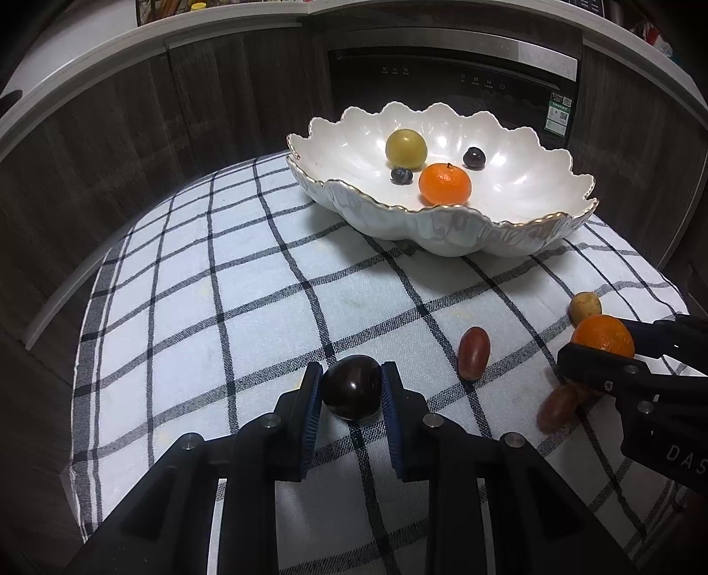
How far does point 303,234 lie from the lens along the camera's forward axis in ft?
0.74

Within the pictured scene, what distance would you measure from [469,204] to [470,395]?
0.18 metres

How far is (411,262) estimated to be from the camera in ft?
0.64

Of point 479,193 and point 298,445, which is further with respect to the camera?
point 479,193

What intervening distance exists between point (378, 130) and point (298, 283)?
238 millimetres

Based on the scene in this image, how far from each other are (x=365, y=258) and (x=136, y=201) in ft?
1.72

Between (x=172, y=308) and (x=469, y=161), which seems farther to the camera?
(x=469, y=161)

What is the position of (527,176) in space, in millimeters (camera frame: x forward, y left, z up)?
(240, -205, 144)

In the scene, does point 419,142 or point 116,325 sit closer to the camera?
point 116,325

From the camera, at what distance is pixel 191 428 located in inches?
4.80

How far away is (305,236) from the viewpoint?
22.4 cm

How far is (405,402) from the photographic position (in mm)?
85

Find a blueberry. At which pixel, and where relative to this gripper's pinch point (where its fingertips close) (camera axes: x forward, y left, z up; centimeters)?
[402,176], offset (11.9, -5.3, 16.1)

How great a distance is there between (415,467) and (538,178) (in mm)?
313

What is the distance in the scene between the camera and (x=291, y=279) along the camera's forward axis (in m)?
0.19

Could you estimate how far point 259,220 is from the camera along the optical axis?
24.7 cm

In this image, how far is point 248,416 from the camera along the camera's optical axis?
0.13m

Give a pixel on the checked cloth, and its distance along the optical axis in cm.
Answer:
(186, 282), 19.6 cm

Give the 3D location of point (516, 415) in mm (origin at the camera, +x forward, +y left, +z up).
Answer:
(115, -89, -61)

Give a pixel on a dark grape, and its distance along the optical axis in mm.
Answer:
(352, 388), 107 mm
